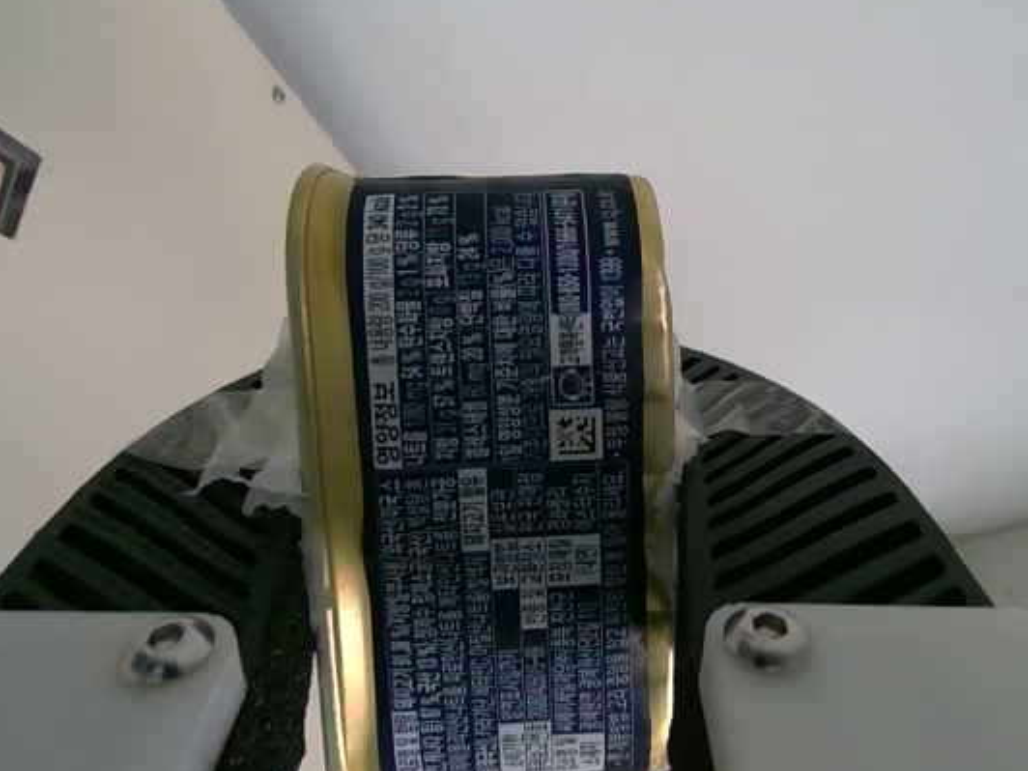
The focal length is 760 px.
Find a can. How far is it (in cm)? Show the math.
Location: (482, 333)
Edge pixels: (308, 488), (670, 465)
Apparent span = sqrt((670 - 308)^2 + (488 - 465)^2) = 363 px
Real span: about 4.6 cm
Distance from the camera = focal length * real span / apparent span = 760 * 4.6 / 363 = 9.6 cm
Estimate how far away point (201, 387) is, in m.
0.562
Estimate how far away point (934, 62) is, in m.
0.630
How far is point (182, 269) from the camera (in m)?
0.538
